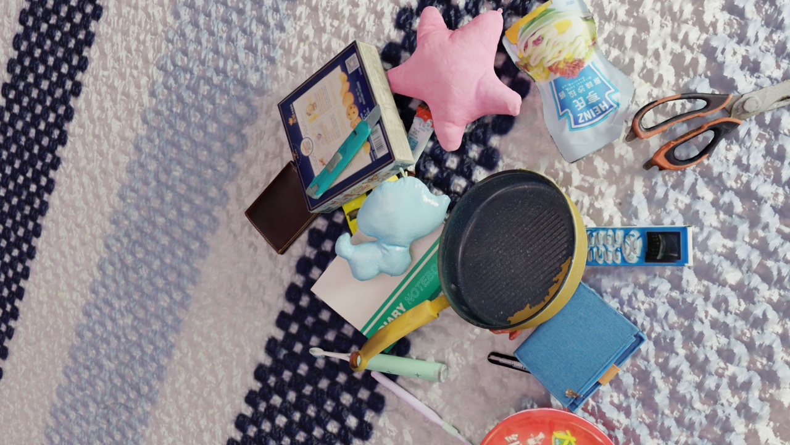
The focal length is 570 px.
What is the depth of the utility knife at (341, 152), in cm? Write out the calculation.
Edges: (380, 110), (310, 197)
Physical size parallel to the image plane ~ 15.0 cm
Size in pixels = sqrt((380 - 310)**2 + (197 - 110)**2) = 112 px
Depth = focal length * physical size / size in pixels = 570 * 15.0 / 112 = 76.3 cm
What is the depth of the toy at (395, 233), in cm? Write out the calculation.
Edges: (424, 184), (353, 276)
Physical size parallel to the image plane ~ 15.6 cm
Size in pixels = sqrt((424 - 353)**2 + (276 - 184)**2) = 116 px
Depth = focal length * physical size / size in pixels = 570 * 15.6 / 116 = 76.7 cm
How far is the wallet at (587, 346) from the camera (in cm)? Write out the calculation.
Edges: (616, 309), (543, 385)
Physical size parallel to the image plane ~ 13.1 cm
Size in pixels = sqrt((616 - 543)**2 + (385 - 309)**2) = 105 px
Depth = focal length * physical size / size in pixels = 570 * 13.1 / 105 = 71.1 cm
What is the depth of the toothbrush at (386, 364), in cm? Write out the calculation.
Edges: (309, 351), (447, 373)
Physical size parallel to the image plane ~ 20.7 cm
Size in pixels = sqrt((447 - 309)**2 + (373 - 351)**2) = 140 px
Depth = focal length * physical size / size in pixels = 570 * 20.7 / 140 = 84.3 cm
